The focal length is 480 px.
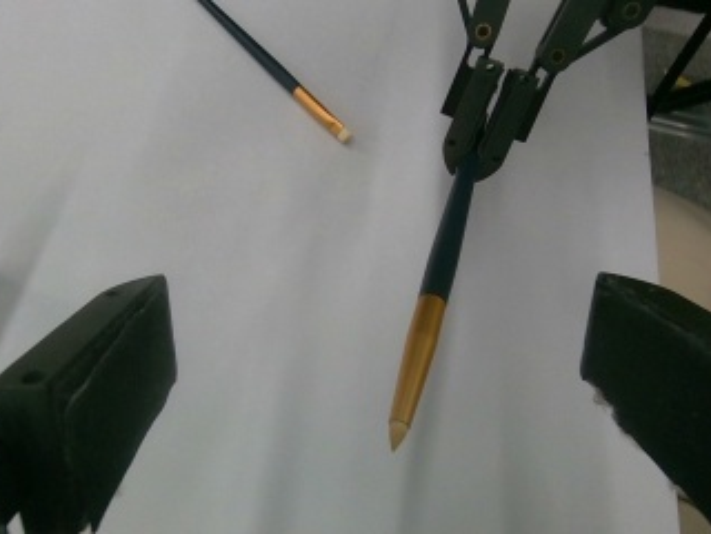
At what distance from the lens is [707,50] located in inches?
54.19

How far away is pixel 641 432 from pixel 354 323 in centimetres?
14.1

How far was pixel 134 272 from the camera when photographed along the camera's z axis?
0.686 ft

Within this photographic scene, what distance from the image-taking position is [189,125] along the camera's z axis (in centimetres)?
24.6

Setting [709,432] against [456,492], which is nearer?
[709,432]

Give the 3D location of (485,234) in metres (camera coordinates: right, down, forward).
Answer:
(0.065, -0.016, 0.246)

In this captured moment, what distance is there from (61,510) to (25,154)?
22.2cm

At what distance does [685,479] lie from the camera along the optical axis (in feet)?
0.242

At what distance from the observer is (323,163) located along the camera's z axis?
0.816ft

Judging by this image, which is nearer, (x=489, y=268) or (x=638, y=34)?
(x=489, y=268)

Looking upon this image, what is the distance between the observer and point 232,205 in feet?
0.757

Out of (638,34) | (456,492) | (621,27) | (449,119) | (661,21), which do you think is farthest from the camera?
(661,21)

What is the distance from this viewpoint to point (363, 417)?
19.9 cm

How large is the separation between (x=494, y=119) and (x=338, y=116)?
0.368ft

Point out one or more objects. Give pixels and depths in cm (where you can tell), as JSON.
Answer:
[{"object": "pencil", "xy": [427, 323]}, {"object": "bench", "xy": [194, 223], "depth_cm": 22.3}]

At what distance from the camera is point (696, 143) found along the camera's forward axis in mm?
1169

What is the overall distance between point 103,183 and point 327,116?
0.383 feet

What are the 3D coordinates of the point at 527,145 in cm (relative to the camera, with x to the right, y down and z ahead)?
(9.6, -6.8, 27.4)
